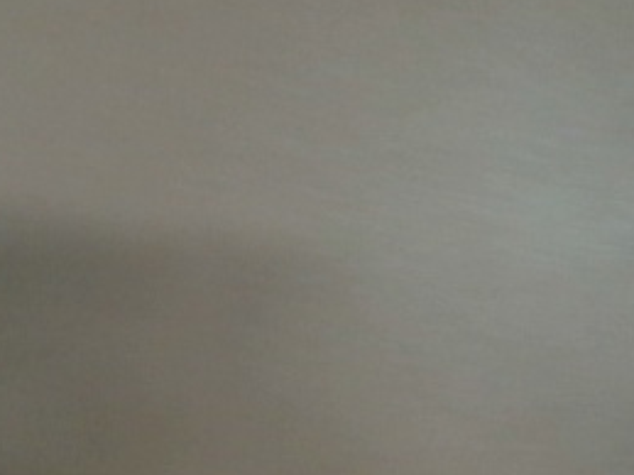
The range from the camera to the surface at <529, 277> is 0.254 m.
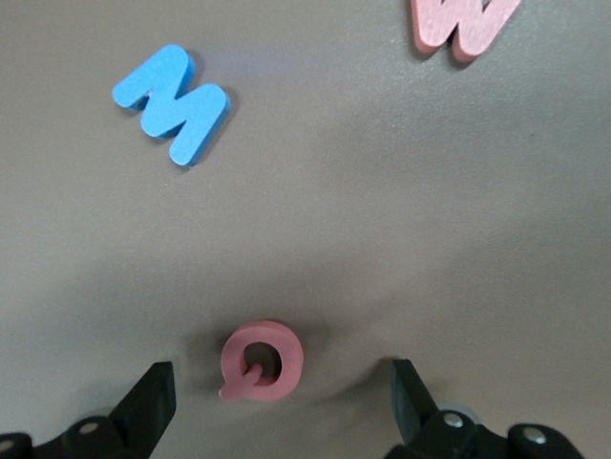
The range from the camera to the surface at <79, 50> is 0.142 m.
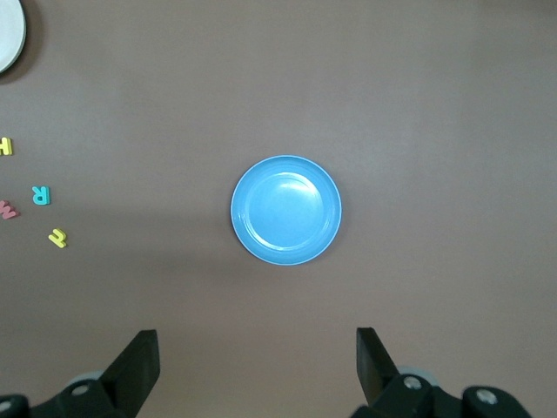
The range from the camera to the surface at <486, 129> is 0.604 m.
